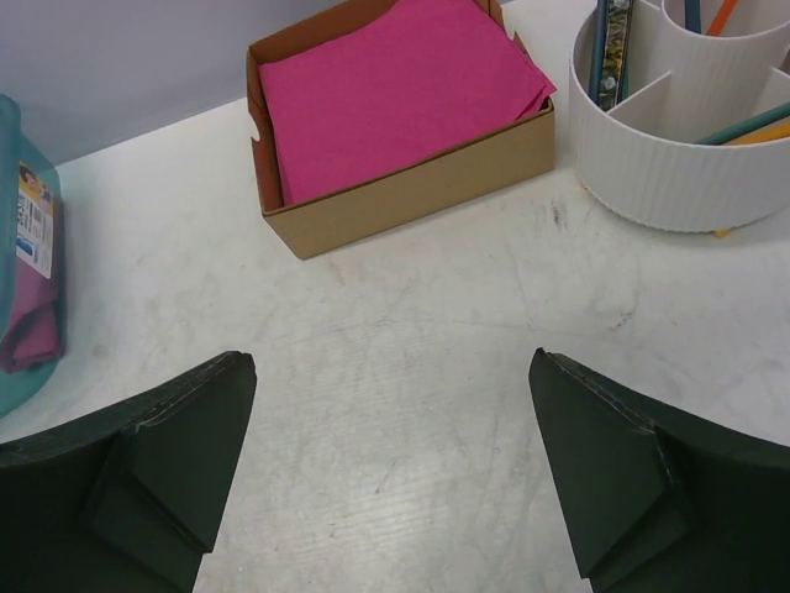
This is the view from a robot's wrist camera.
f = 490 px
Measured sideways from the fingers, the position of the white holder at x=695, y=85 is 16.0 cm to the right.
To be in line with the brown cardboard box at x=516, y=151, the fingertips should slide 8.7 cm to the right.
Along the tool axis, the brown cardboard box sits beyond the tool tip by 20.6 cm.
Looking down the gripper's axis, the fingertips are behind the white holder by 16.1 cm.
